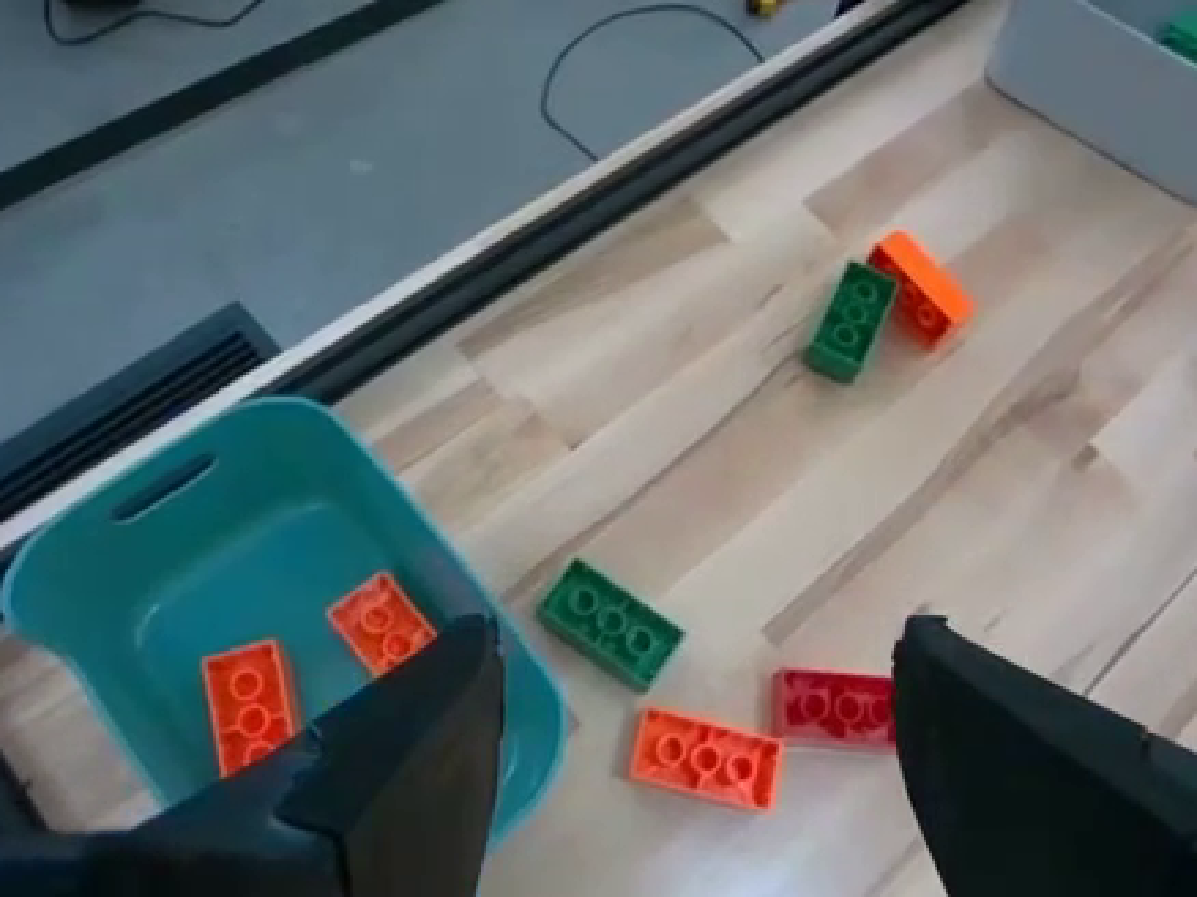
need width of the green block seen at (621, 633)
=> 1.4 inches
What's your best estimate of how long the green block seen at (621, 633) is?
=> 2.4 inches
